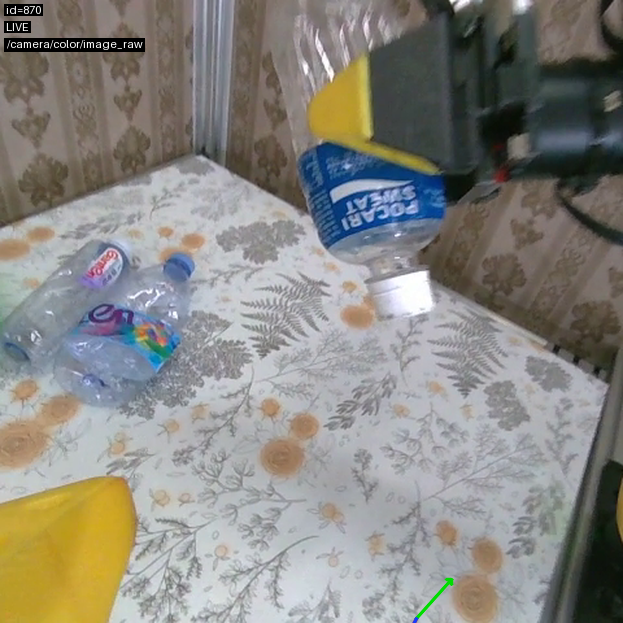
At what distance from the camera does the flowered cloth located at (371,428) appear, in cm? 51.1 cm
